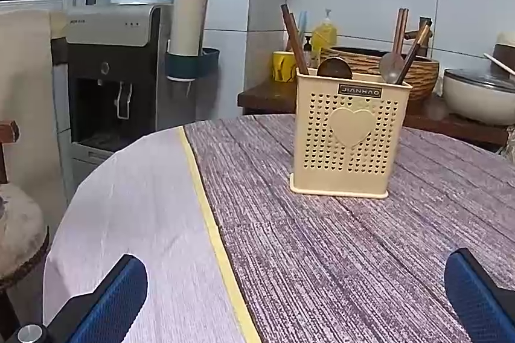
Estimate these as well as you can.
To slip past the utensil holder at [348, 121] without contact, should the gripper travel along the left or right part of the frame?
Left.
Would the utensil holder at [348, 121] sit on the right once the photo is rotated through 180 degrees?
No.
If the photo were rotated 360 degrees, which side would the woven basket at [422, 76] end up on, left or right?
Right.
